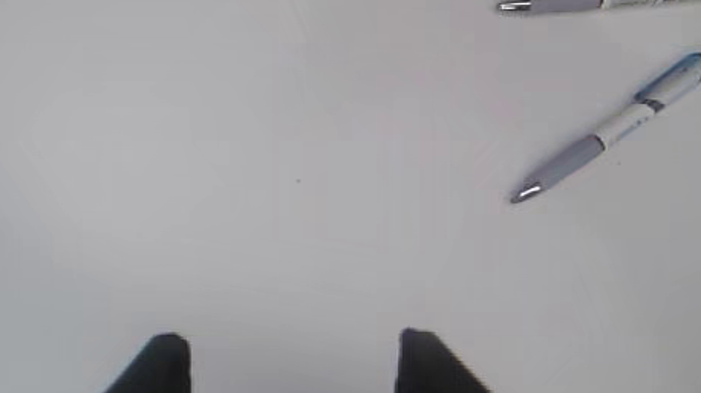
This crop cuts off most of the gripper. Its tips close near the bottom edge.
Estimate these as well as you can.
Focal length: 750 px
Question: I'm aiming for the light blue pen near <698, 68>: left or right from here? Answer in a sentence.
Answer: Relative to my fingers, the light blue pen near <698, 68> is on my right.

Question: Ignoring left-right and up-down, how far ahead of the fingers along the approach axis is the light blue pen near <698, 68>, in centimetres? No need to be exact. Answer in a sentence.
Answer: Along where the gripper points, the separation between its tips and the light blue pen near <698, 68> is 30 cm.

